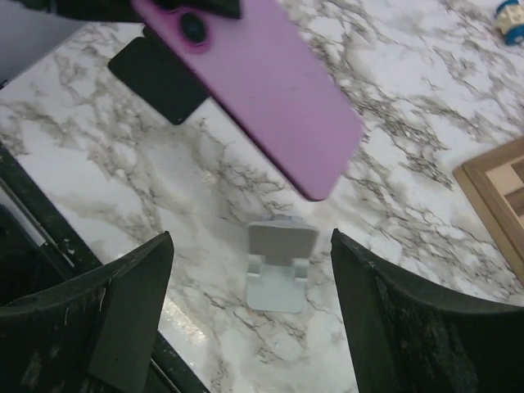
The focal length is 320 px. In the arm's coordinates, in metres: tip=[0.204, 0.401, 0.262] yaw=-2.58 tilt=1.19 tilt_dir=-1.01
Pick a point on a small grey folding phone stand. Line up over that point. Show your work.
Small grey folding phone stand: at (281, 241)
Where the gripper would land: (260, 279)
Gap right in the image ≈ 0.021 m
Gap up in the image ≈ 0.026 m
Image right, in the arm's axes = (cos(yaw), sin(yaw)) = (cos(-2.58), sin(-2.58)) = (-0.846, -0.533)
Image up, in the arm's axes = (-sin(yaw), cos(yaw)) = (0.533, -0.846)
Move = gap right × image right + gap up × image up = 0.021 × (-0.846, -0.533) + 0.026 × (0.533, -0.846) = (-0.004, -0.033) m
Target = tip + move = (0.204, 0.401) + (-0.004, -0.033) = (0.200, 0.368) m
Length of the move = √((-0.004)² + (-0.033)²) = 0.033 m
Lined up before the move (within 0.02 m)? 0.033 ≥ 0.02, so no
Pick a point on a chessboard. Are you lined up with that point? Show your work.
Chessboard: at (490, 179)
Where the gripper would land: (260, 279)
Gap right in the image ≈ 0.279 m
Gap up in the image ≈ 0.111 m
Image right, in the arm's axes = (cos(yaw), sin(yaw)) = (cos(-2.58), sin(-2.58)) = (-0.846, -0.533)
Image up, in the arm's axes = (-sin(yaw), cos(yaw)) = (0.533, -0.846)
Move = gap right × image right + gap up × image up = 0.279 × (-0.846, -0.533) + 0.111 × (0.533, -0.846) = (-0.177, -0.243) m
Target = tip + move = (0.204, 0.401) + (-0.177, -0.243) = (0.027, 0.158) m
Length of the move = √((-0.177)² + (-0.243)²) = 0.301 m
Lined up (within 0.02 m)? 0.301 ≥ 0.02, so no
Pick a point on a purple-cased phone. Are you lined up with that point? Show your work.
Purple-cased phone: at (254, 61)
Where the gripper would land: (260, 279)
Gap right in the image ≈ 0.002 m
Gap up in the image ≈ 0.091 m
Image right, in the arm's axes = (cos(yaw), sin(yaw)) = (cos(-2.58), sin(-2.58)) = (-0.846, -0.533)
Image up, in the arm's axes = (-sin(yaw), cos(yaw)) = (0.533, -0.846)
Move = gap right × image right + gap up × image up = 0.002 × (-0.846, -0.533) + 0.091 × (0.533, -0.846) = (0.047, -0.078) m
Target = tip + move = (0.204, 0.401) + (0.047, -0.078) = (0.251, 0.323) m
Length of the move = √(0.047² + (-0.078)²) = 0.091 m
Lined up (within 0.02 m)? 0.091 ≥ 0.02, so no
